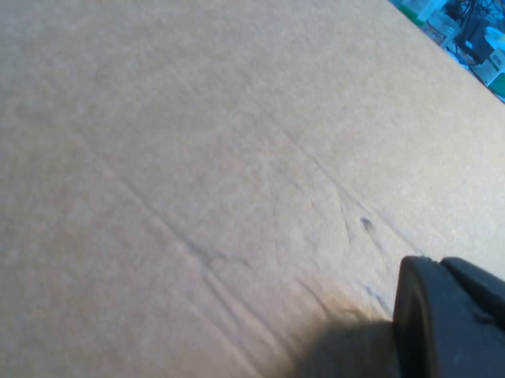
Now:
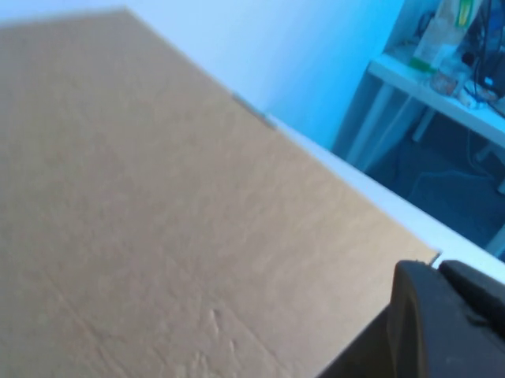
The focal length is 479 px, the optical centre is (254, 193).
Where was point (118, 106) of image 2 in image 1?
out of view
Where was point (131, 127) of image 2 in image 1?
out of view
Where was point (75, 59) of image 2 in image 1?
out of view
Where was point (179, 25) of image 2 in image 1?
out of view
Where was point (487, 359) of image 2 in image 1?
on the gripper
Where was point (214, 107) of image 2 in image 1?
out of view
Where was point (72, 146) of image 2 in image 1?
out of view
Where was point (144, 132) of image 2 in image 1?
out of view
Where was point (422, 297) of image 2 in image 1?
on the gripper
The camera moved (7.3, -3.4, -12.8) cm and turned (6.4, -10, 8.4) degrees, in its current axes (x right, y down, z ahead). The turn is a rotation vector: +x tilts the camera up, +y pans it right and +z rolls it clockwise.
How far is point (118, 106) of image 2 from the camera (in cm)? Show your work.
Match in image 1: out of view, so can't triangulate
Depth: about 39.6 cm
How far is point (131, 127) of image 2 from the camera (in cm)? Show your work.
Match in image 1: out of view, so can't triangulate
Depth: about 37.7 cm
